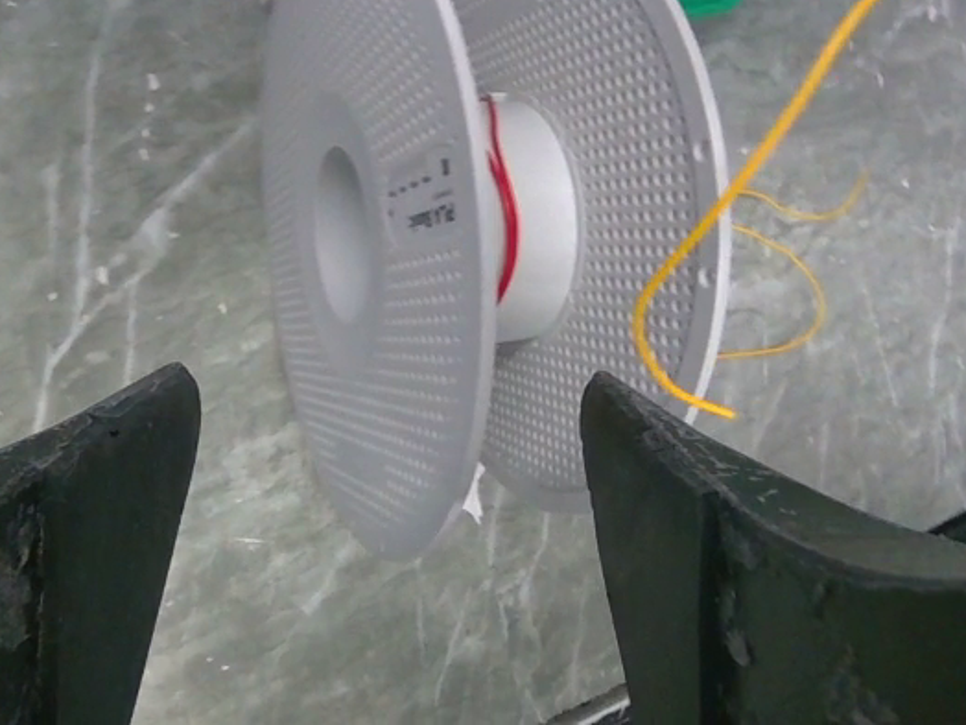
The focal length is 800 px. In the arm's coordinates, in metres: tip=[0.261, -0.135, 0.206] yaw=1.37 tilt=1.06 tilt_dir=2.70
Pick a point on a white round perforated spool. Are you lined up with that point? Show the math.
White round perforated spool: pixel (375, 139)
Where the gripper would land if lowered straight down: (219, 381)
Offset right in the picture ~ 0.012 m
Offset up in the picture ~ 0.061 m
Picture right, in the arm's axes = (cos(yaw), sin(yaw)) = (cos(1.37), sin(1.37)) = (0.199, 0.980)
Picture up, in the arm's axes = (-sin(yaw), cos(yaw)) = (-0.980, 0.199)
Move = offset right * picture right + offset up * picture up = 0.012 * (0.199, 0.980) + 0.061 * (-0.980, 0.199) = (-0.057, 0.024) m
New position = tip + move = (0.261, -0.135) + (-0.057, 0.024) = (0.204, -0.111) m
Distance to move = sqrt((-0.057)**2 + 0.024**2) = 0.062 m
Lined up (within 0.02 m)? 0.062 >= 0.02, so no
